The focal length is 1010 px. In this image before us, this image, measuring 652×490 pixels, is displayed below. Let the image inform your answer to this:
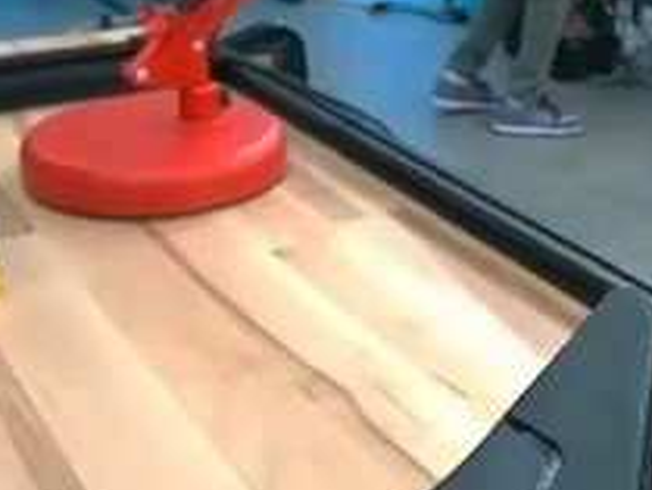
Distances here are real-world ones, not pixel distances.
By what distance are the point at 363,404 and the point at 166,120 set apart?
0.29m

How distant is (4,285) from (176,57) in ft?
0.58

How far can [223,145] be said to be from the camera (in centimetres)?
62.2

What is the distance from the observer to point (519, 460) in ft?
0.23

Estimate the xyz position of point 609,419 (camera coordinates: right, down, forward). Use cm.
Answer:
(2.1, 1.3, 7.3)

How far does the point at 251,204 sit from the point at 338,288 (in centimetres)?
11.1

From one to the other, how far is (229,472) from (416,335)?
0.373 ft

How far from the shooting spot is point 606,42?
3.15 m

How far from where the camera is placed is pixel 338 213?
0.59 metres

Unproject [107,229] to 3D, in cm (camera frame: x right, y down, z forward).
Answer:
(-10.9, -0.9, 57.6)

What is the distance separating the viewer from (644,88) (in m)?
3.05

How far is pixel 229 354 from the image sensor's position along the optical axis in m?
0.46

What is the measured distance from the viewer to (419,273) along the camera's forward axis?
51.8 cm

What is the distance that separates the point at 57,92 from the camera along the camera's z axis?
2.536 ft

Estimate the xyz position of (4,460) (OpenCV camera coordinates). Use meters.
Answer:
(-0.110, 0.076, 0.406)

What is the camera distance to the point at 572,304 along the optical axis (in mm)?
486

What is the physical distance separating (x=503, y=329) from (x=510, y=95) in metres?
2.44

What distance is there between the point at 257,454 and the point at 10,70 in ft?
1.58
